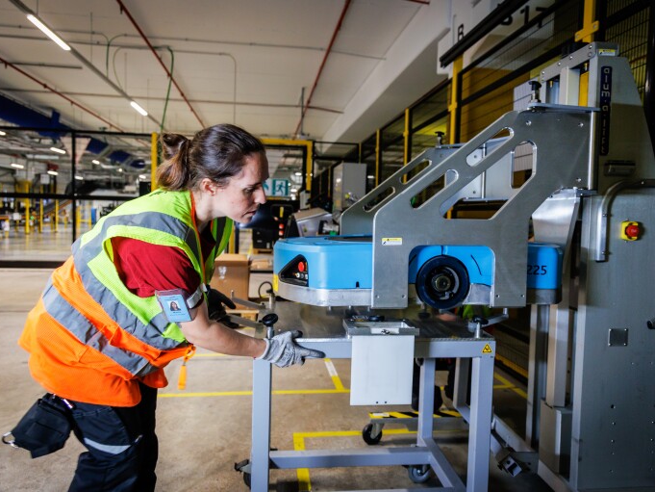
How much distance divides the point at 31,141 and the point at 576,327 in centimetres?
1884

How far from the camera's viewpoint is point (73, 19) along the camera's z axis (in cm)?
816

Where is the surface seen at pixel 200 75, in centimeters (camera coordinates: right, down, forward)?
(-299, -401, 1104)

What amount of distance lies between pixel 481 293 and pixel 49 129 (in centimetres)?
976

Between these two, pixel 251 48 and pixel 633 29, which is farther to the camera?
pixel 251 48

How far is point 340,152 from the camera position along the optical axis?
18418mm

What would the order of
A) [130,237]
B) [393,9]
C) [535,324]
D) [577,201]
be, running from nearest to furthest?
[130,237] < [577,201] < [535,324] < [393,9]

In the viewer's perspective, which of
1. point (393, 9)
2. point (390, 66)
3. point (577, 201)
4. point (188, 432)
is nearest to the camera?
point (577, 201)

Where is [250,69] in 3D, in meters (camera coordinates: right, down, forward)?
(-1.72, -3.95, 10.51)

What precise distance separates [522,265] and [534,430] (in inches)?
48.0

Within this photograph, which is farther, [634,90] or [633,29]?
[633,29]

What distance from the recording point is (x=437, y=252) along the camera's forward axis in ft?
5.63

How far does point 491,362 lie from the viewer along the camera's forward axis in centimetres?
183

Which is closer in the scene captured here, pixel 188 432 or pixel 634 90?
pixel 634 90

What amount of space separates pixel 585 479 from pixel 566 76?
1778 millimetres

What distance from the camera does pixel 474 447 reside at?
73.4 inches

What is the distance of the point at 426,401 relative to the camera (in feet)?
8.73

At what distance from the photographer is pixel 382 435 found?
3.08 metres

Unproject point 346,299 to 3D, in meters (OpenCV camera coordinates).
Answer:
(0.07, 0.19, 1.68)

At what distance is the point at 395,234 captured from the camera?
164 centimetres

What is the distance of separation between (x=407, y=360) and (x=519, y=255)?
565mm

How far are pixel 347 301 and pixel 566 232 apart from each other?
104 centimetres

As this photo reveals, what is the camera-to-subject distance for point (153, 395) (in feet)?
5.70
